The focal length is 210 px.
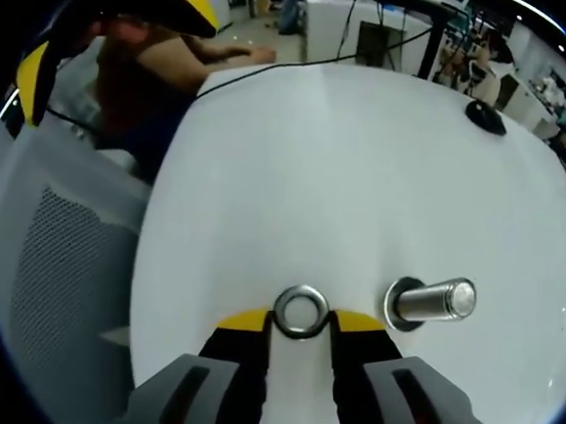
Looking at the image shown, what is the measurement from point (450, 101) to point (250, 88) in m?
0.325

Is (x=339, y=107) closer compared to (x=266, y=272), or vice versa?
(x=266, y=272)

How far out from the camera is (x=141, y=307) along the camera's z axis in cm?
12.7

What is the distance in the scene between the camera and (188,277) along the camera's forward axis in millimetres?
136

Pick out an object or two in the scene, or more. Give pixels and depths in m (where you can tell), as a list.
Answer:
- upright bolt (433, 302): 0.069 m
- flat ring (391, 306)
- metal washer (301, 291): 0.123 m
- white table (297, 157): 0.176 m

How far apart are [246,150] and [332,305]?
0.149m

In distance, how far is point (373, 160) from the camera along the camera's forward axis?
0.170m

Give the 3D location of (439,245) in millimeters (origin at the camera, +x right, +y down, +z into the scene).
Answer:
(125, 26, 130)

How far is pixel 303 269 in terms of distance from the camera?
0.439 feet

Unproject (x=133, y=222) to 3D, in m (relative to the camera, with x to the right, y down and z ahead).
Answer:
(-0.151, 0.008, 0.169)

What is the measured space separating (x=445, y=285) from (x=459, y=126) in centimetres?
27.2

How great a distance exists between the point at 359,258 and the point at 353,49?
192.1 centimetres

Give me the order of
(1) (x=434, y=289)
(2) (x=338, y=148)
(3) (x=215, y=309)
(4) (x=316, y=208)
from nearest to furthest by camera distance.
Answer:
1. (1) (x=434, y=289)
2. (3) (x=215, y=309)
3. (4) (x=316, y=208)
4. (2) (x=338, y=148)

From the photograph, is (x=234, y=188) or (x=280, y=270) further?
(x=234, y=188)

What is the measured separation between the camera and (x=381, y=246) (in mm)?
135

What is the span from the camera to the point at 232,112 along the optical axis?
0.217 meters

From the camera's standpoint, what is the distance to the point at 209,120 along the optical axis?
21.5 centimetres

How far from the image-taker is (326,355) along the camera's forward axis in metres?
0.106
